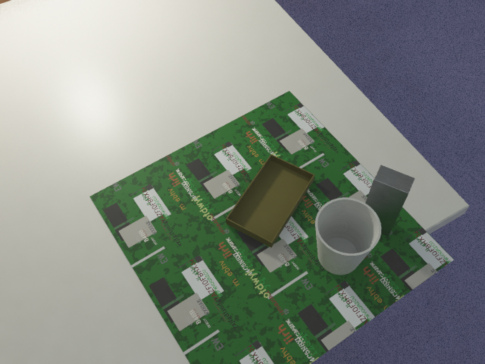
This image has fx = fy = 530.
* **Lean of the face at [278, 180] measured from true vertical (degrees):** 90 degrees
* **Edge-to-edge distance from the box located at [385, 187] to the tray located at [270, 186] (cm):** 9 centimetres
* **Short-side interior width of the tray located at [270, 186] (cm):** 8 centimetres
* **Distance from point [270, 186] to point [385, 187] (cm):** 20 centimetres
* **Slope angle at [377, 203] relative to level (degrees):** 90 degrees
